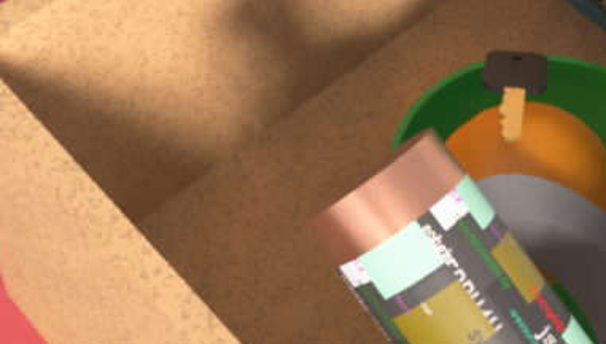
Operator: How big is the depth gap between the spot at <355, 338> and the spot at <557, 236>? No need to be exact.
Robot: 7 cm
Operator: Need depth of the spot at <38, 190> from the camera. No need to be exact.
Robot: 33 cm
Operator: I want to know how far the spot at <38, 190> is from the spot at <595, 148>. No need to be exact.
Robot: 22 cm
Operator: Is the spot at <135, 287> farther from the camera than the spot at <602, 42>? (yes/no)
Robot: no
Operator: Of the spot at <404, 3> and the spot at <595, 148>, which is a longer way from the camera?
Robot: the spot at <404, 3>
